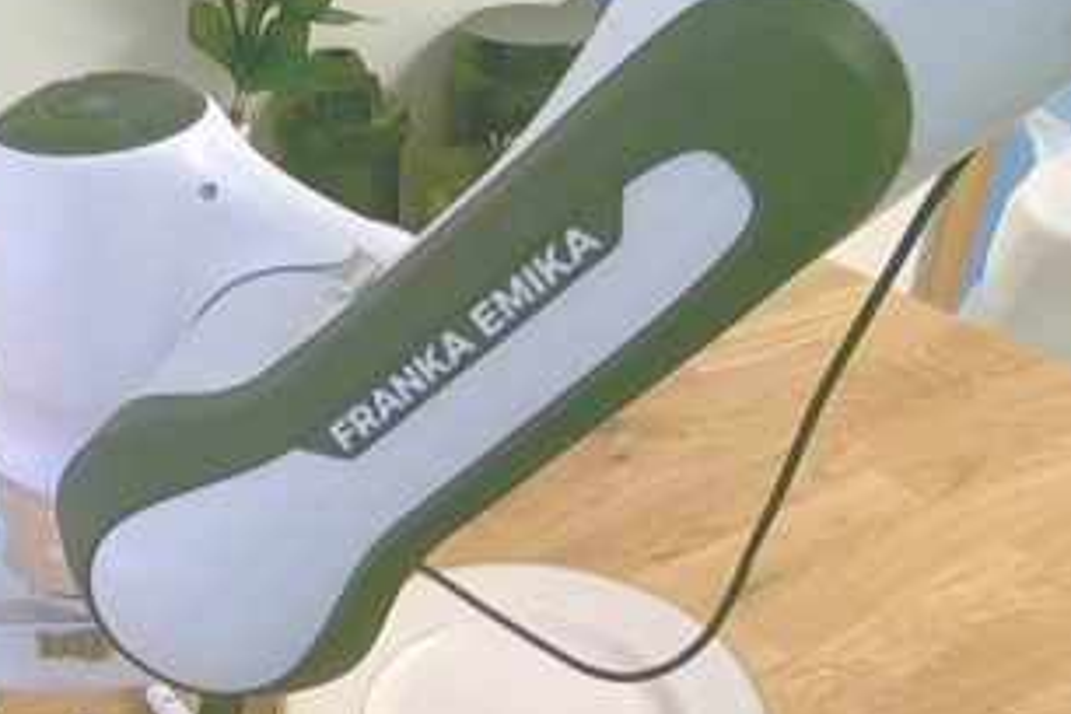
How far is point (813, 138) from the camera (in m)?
0.287
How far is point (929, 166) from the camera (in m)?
0.310
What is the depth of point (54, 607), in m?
0.556
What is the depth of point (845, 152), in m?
0.289
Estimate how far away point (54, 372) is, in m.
0.450
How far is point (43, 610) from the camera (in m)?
0.556
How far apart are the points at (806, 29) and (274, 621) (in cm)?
19.1
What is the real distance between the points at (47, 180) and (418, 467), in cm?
15.9
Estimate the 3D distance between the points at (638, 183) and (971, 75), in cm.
7.4
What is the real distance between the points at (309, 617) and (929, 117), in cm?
19.0
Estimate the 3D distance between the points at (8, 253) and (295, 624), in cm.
15.7
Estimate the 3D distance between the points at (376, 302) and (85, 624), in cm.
27.1
